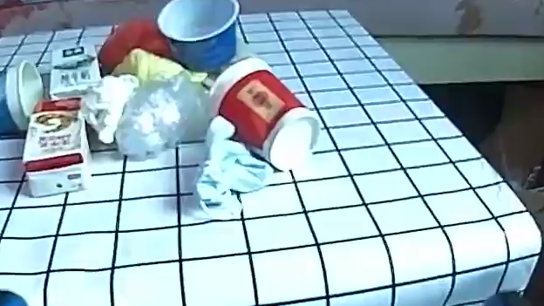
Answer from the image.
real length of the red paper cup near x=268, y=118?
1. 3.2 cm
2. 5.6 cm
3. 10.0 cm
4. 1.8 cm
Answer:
3.
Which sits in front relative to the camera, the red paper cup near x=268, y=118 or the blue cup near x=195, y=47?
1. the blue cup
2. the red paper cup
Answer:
2.
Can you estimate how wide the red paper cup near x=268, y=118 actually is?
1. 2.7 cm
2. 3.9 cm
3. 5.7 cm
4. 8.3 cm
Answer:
3.
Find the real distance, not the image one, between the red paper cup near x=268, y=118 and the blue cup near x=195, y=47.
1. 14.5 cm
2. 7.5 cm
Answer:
1.
